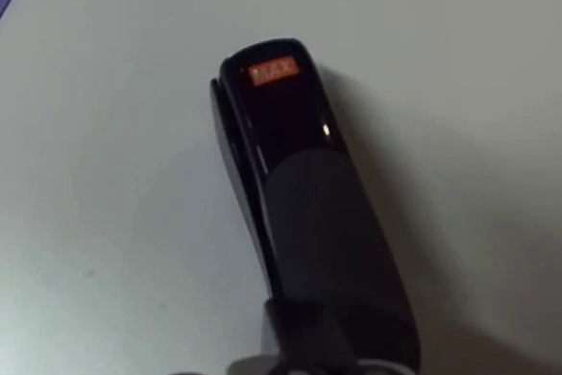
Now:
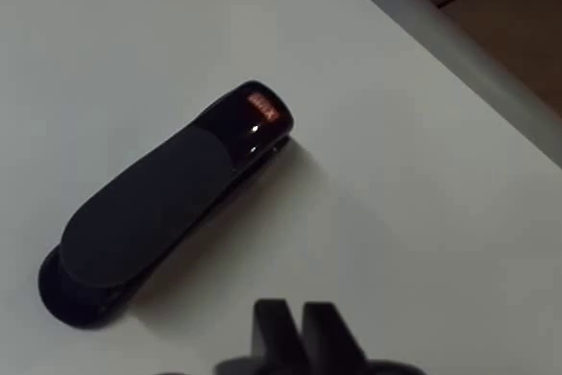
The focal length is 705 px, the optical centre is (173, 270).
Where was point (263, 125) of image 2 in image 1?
moved
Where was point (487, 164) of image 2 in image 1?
out of view
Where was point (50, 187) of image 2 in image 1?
hidden
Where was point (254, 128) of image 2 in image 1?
moved
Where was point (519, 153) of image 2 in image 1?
out of view
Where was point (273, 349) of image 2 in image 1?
on the gripper
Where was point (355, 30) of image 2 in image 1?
out of view
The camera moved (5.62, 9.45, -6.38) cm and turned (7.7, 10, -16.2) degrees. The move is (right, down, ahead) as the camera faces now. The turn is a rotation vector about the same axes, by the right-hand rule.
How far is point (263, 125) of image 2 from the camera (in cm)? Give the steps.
Same point in image 1: it moved, so can't triangulate
Depth by eye ≈ 30.5 cm
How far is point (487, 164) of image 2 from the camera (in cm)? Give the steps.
Same point in image 1: out of view, so can't triangulate
Depth by eye ≈ 37.0 cm
